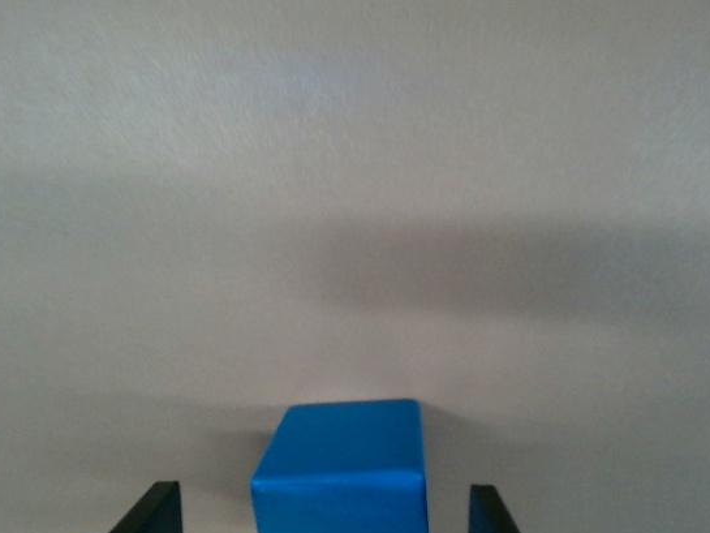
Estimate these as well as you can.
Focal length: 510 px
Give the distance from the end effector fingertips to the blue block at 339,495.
Approx. 27 millimeters
